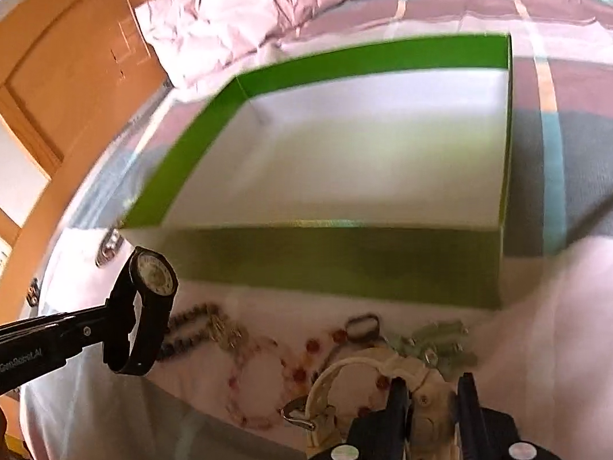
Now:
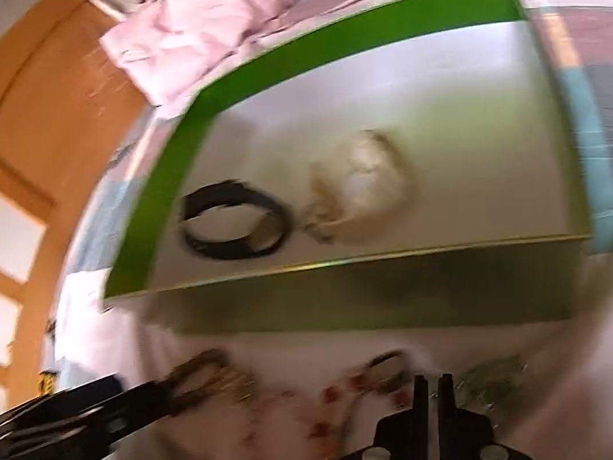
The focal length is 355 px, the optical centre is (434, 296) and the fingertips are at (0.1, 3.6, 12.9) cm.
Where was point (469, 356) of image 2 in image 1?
[425, 320]
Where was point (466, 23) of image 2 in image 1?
[462, 65]
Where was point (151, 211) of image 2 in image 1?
[171, 173]
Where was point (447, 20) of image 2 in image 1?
[447, 61]
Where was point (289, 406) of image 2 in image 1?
[272, 354]
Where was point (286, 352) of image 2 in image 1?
[276, 308]
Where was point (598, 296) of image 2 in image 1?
[537, 286]
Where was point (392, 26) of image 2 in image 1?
[399, 58]
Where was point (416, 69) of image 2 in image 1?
[413, 97]
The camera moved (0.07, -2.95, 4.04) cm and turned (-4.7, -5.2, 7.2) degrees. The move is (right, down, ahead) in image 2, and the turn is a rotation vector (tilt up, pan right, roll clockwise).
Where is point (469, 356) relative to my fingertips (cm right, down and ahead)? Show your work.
Match in image 1: (425, 320)
Lens distortion: small
Without the rotation = (425, 320) rotated by (4.7, 5.2, -7.2) degrees = (458, 290)
Parallax in y = 290 - 356 = -66 px
Pixels from centre = 290 - 296 = -6 px
Depth = (focal length × move down - pixels from centre × move ahead) / parallax = (355 × (-2.95) - (-6) × 4.04) / (-66) = (-1047.25 - (-24.24)) / (-66) = -1023.01 / (-66) = 15.5 cm
Right of the camera = (x - centre x) × depth / focal length = (469 - 434) × 15.5 / 355 = 1.5 cm
Down from the camera = (y - centre y) × depth / focal length = (356 - 296) × 15.5 / 355 = 2.6 cm
Offset = (right, down, depth) - fingertips = (1.5, 2.6, 15.5) - (0.1, 3.6, 12.9) = (1.4, -1.0, 2.6) cm
Between the fingers? no
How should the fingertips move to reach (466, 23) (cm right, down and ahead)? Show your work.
Match in image 1: (462, 65)
Lens distortion: too large to triangulate
Estimated depth ≈ 19.4 cm
Right of the camera ≈ 2.3 cm
Down from the camera ≈ -19.2 cm
Offset = (right, down, depth) - fingertips = (2.3, -19.2, 19.4) - (0.1, 3.6, 12.9) = (2.2, -22.8, 6.5) cm
Between the fingers? no
